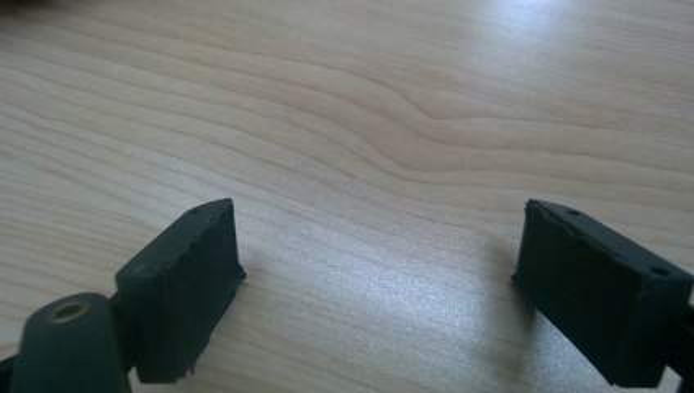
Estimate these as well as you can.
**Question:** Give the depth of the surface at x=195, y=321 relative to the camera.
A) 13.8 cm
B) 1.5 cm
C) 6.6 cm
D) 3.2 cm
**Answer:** C

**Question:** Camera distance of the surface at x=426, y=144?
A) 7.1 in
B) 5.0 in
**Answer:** B

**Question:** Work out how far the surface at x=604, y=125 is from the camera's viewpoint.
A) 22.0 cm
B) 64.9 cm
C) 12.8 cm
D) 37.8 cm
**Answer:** C

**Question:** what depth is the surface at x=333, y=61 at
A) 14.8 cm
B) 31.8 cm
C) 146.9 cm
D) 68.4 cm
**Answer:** A

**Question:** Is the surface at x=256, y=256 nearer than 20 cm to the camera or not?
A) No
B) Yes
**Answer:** B

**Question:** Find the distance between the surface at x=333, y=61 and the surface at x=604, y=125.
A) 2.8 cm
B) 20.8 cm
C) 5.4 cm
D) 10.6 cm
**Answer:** D

